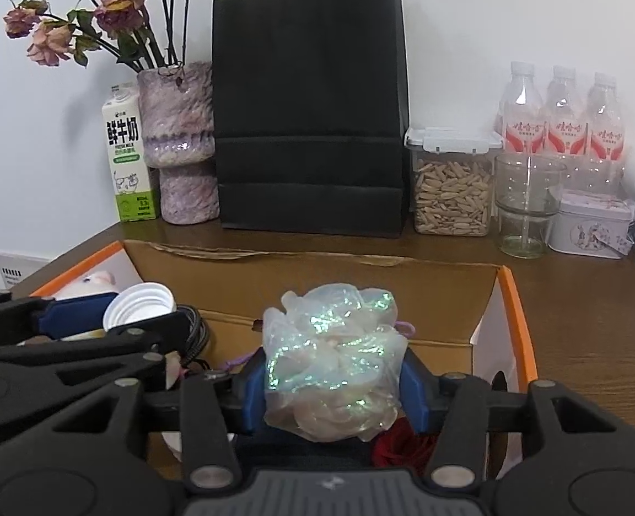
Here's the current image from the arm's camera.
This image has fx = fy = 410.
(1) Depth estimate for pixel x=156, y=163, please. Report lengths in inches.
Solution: 21.7 in
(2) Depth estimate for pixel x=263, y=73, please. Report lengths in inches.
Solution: 18.9 in
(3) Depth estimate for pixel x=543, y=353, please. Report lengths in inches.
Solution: 10.9 in
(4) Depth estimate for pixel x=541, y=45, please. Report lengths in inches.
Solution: 17.6 in
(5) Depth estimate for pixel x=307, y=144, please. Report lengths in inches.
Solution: 19.6 in
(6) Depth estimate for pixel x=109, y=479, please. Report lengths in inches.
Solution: 2.0 in
